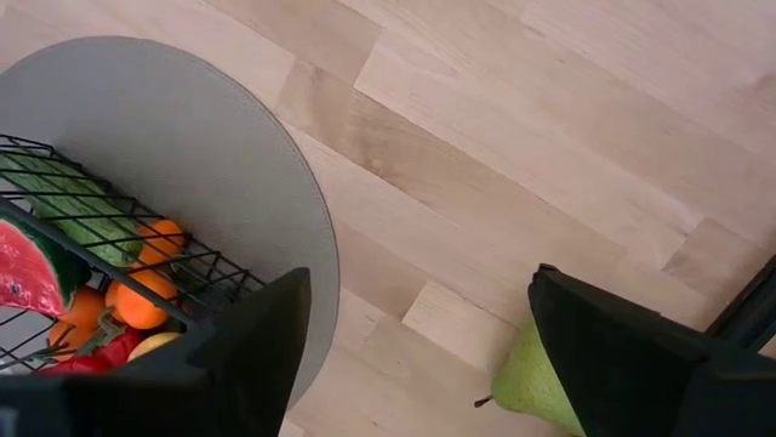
### What translation, sideways and vertical only, points the jaws at the basket at <214, 283>? Use a full sentence.
Relative to where the gripper currently aims, the basket at <214, 283> lies 15.7 centimeters left and 10.9 centimeters down.

### fingertips—the green pear at <526, 387> distance? Use a full sentence.
The distance separating the green pear at <526, 387> from the fingertips is 18.8 centimeters.

### Sideways adjustment for the watermelon slice at <44, 272>? Use a full sentence.
To line the gripper up with the watermelon slice at <44, 272>, it needs to move 25.1 centimeters left.

### how far till the fingertips are even with the watermelon slice at <44, 272>
Use a full sentence.
The along-axis distance from the fingertips to the watermelon slice at <44, 272> works out to 14.0 centimeters.

